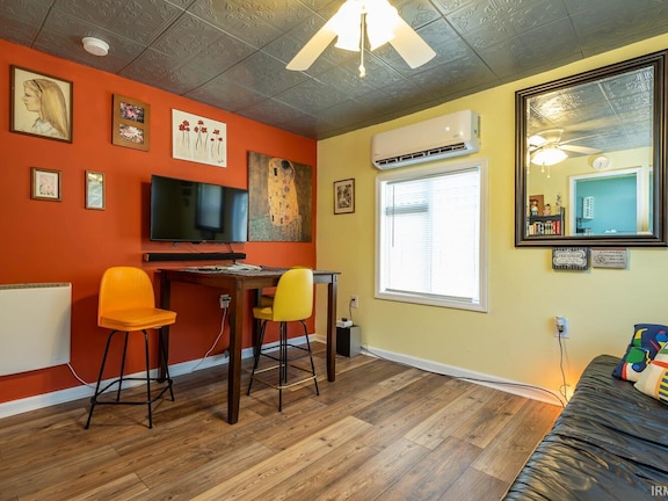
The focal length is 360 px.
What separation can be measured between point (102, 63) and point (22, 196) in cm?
109

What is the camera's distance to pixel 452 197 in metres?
3.33

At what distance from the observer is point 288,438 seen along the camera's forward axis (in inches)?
82.7

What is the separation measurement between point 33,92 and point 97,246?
1.10 metres

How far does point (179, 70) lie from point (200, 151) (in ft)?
2.52

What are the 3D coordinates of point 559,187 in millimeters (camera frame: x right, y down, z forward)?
(1612, -454, 2643)

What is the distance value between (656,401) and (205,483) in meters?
2.08

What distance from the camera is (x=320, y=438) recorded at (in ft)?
6.95

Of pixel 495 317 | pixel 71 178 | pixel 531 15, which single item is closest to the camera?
pixel 531 15

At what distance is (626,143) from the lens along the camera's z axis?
239cm

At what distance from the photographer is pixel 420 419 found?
7.90 ft

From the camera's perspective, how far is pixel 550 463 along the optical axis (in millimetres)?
1199

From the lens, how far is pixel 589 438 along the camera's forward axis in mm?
1344

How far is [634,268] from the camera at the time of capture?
2387 millimetres

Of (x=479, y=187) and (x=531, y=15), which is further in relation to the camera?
(x=479, y=187)

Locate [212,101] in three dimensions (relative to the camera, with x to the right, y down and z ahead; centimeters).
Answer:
(-109, -134, 318)

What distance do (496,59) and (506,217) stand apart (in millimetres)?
1155

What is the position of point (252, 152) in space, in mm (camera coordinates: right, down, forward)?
(-847, -1009, 3656)

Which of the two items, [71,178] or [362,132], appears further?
[362,132]

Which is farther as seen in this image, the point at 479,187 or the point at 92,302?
the point at 479,187

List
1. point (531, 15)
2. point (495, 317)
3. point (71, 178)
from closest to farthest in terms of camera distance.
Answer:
point (531, 15), point (71, 178), point (495, 317)

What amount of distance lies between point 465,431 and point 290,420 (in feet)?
3.60

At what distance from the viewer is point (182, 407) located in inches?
96.5
